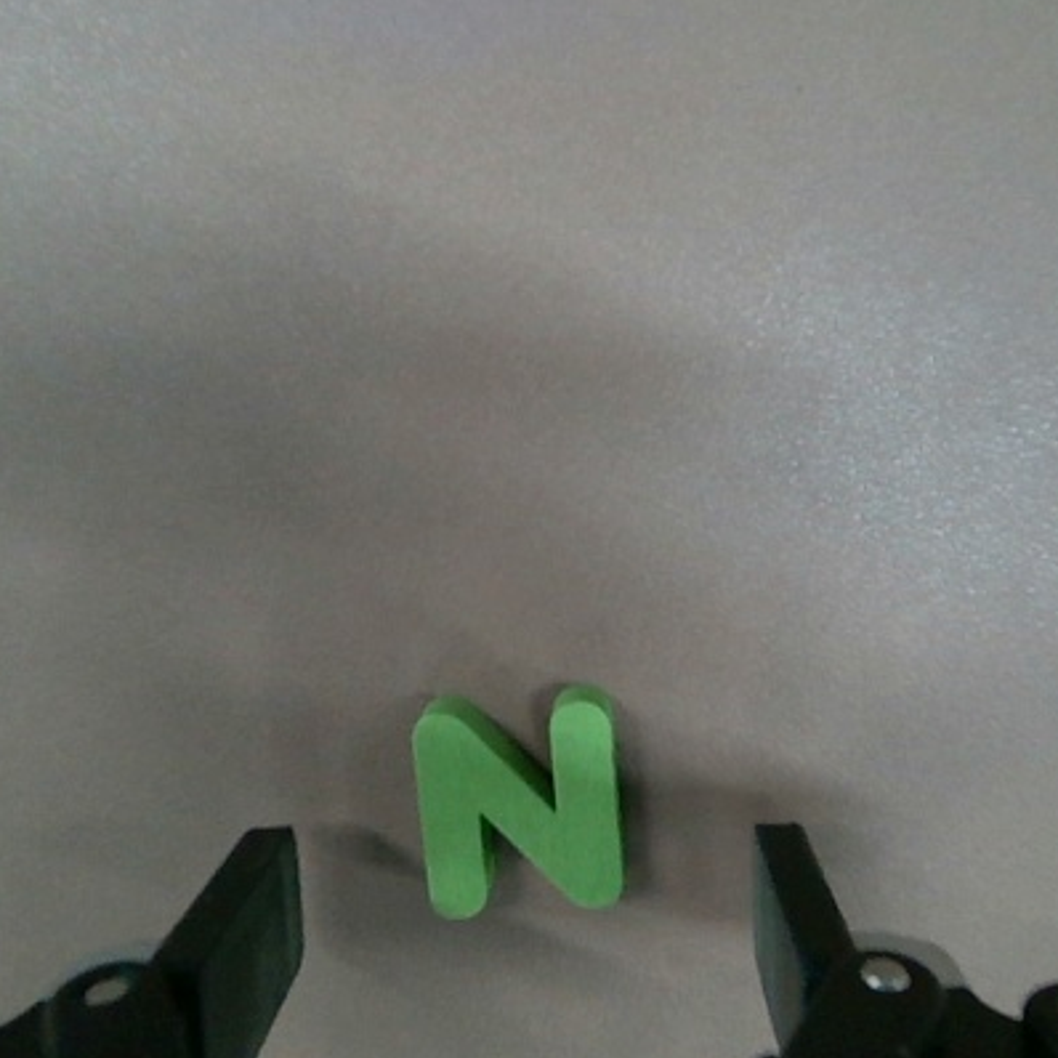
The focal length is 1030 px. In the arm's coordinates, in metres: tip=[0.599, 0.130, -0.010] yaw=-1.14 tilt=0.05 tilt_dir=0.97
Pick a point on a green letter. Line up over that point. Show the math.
Green letter: pixel (477, 782)
Where the gripper would land: (525, 862)
Error right in the image ≈ -0.006 m
Error up in the image ≈ 0.018 m
Image right, in the arm's axes = (cos(yaw), sin(yaw)) = (cos(-1.14), sin(-1.14)) = (0.418, -0.909)
Image up, in the arm's axes = (-sin(yaw), cos(yaw)) = (0.909, 0.418)
Move = error right × image right + error up × image up = -0.006 × (0.418, -0.909) + 0.018 × (0.909, 0.418) = (0.014, 0.013) m
Target = tip + move = (0.599, 0.130) + (0.014, 0.013) = (0.613, 0.143) m
Length of the move = √(0.014² + 0.013²) = 0.019 m
Already lined up (within 0.02 m)? 0.019 < 0.02, so yes
